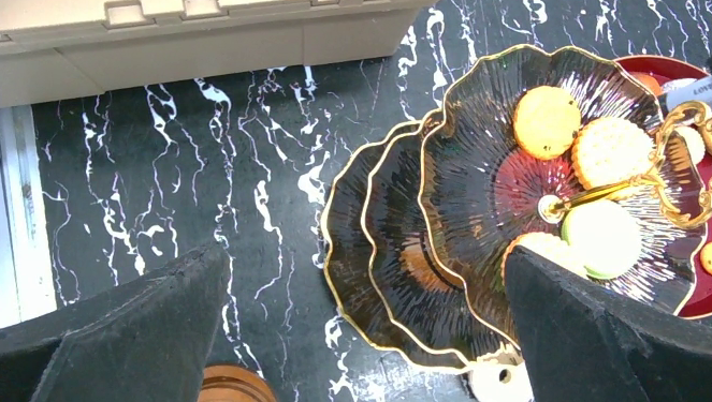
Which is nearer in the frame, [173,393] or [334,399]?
[173,393]

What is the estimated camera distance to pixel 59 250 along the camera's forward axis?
17.78 inches

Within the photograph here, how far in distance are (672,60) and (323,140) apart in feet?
1.381

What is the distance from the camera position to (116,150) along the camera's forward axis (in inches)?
18.53

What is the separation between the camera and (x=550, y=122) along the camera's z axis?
25.7 cm

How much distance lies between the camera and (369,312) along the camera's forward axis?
0.442 m

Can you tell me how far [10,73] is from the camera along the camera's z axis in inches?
14.98

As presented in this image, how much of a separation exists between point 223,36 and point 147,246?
0.217 m

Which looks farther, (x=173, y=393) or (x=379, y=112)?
(x=379, y=112)

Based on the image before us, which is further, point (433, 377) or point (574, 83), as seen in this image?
point (433, 377)

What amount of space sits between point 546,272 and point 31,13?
1.109 feet

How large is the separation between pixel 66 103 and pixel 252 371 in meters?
0.326

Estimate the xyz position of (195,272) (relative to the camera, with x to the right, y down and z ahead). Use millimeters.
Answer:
(-42, 19, 124)

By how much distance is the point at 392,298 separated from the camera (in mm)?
325

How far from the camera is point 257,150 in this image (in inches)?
19.15

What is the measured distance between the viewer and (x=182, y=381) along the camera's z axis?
4.60 inches

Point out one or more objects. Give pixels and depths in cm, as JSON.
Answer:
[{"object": "stand", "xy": [430, 201], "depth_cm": 22.5}]

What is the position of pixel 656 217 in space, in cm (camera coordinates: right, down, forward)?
(17.1, 0.9, 25.6)
